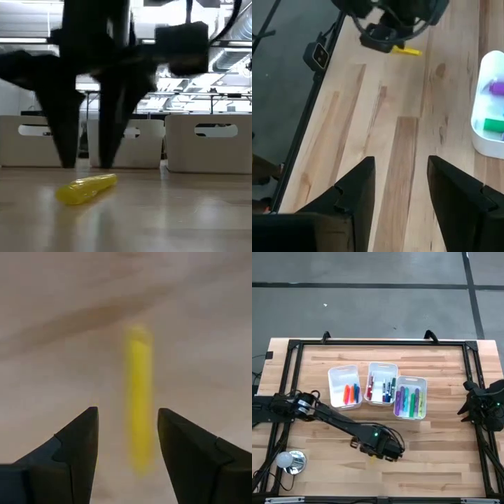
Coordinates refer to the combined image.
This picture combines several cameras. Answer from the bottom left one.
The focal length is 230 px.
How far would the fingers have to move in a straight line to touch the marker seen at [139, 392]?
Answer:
approx. 21 mm
